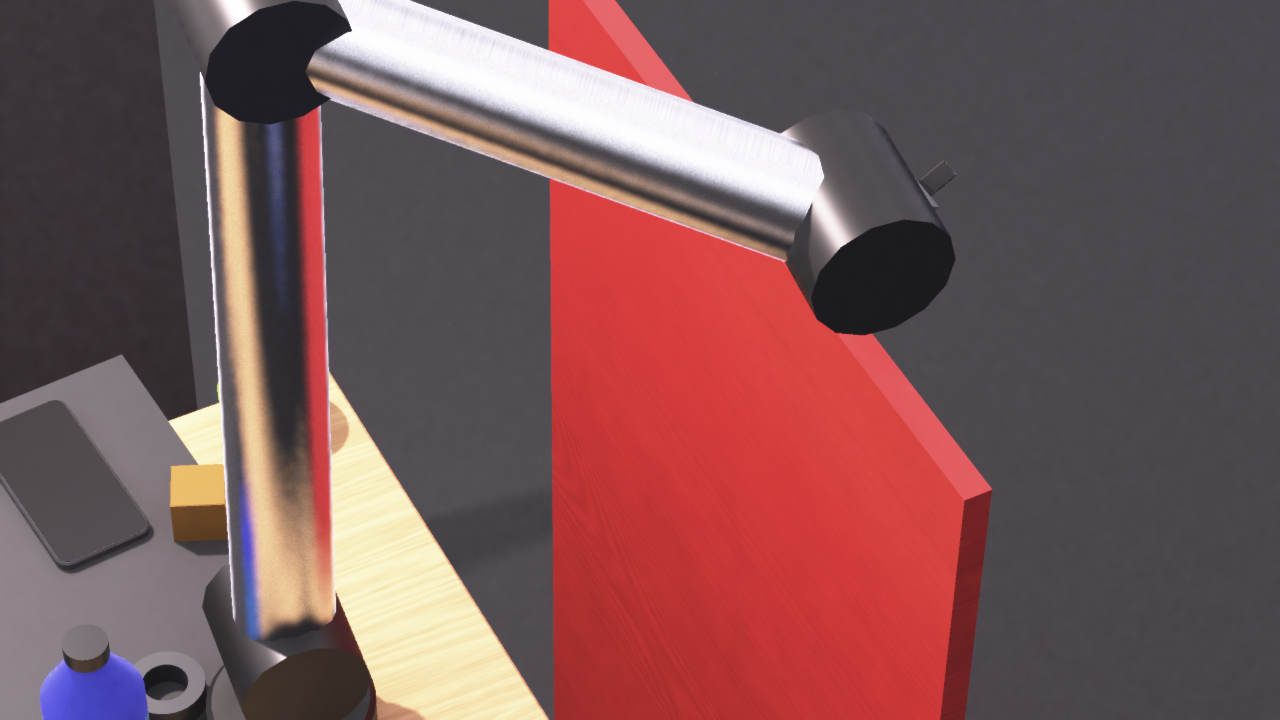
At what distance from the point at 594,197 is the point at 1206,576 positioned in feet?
3.31

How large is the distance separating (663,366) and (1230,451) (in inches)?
41.61

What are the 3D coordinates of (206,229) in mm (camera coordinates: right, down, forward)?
(-440, -132, 3872)

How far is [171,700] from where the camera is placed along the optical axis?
2.63 m

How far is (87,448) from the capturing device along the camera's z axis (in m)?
2.80

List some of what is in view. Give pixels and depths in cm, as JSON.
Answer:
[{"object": "block", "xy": [198, 503], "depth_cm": 272.4}]

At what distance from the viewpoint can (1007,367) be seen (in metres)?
3.75

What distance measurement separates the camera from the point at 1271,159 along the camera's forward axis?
155.95 inches

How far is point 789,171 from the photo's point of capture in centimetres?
216.1

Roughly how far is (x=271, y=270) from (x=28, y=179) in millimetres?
869

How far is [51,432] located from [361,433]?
0.23 m

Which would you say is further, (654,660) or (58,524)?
(654,660)

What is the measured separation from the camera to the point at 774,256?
7.184 feet

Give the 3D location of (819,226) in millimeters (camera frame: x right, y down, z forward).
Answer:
(101, -75, 2150)

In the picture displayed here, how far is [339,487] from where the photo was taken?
278.9cm

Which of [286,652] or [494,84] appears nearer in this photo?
[494,84]

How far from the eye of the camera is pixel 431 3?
4114 millimetres

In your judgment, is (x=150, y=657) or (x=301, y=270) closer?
(x=301, y=270)
